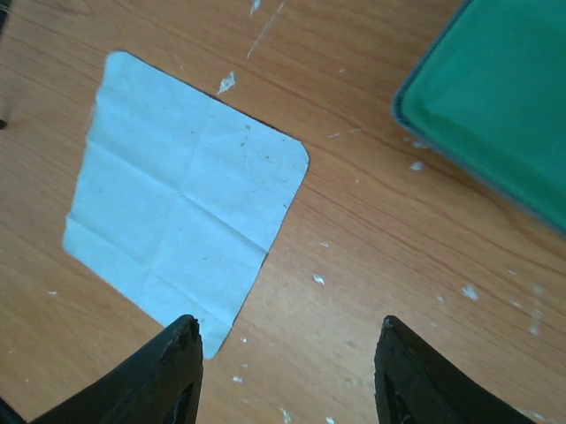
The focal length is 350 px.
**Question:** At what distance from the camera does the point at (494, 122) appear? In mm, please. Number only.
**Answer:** 133

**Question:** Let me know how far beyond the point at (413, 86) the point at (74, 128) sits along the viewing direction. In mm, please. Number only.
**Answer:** 85

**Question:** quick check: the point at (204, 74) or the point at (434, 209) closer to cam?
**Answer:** point at (434, 209)

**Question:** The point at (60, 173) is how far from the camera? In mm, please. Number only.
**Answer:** 229

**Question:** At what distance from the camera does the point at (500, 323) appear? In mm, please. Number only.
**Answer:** 147

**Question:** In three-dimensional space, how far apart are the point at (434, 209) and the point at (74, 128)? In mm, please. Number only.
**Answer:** 216

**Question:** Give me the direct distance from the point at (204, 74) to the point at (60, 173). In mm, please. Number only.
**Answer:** 128

